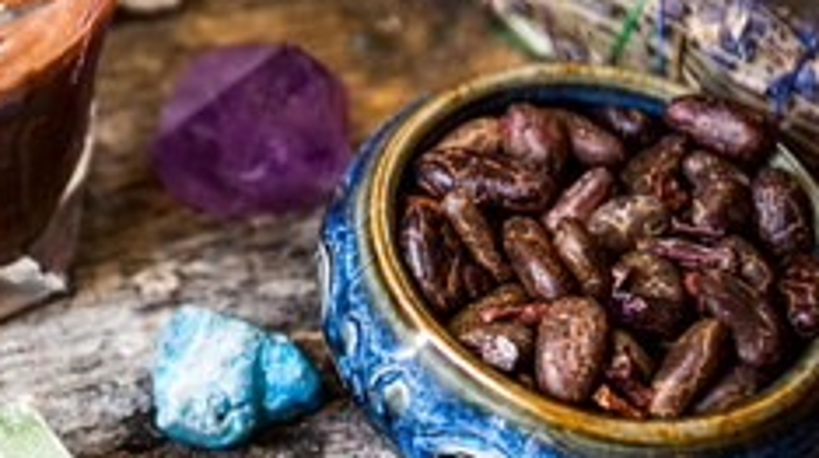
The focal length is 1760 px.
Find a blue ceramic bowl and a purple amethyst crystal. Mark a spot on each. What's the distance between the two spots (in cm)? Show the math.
Blue ceramic bowl: pixel (533, 428), depth ≈ 28.3 cm
Purple amethyst crystal: pixel (253, 131), depth ≈ 35.6 cm
Offset across the image ≈ 6.3 cm
Depth offset = 35.6 - 28.3 = 7.3 cm
Distance = sqrt(offset across the image^2 + depth offset^2) = sqrt(6.3^2 + 7.3^2) = 9.6 cm
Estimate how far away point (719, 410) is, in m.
0.28
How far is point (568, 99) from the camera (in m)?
0.34
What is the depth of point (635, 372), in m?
0.29
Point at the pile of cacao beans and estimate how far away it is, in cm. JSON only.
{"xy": [621, 253], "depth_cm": 31.5}
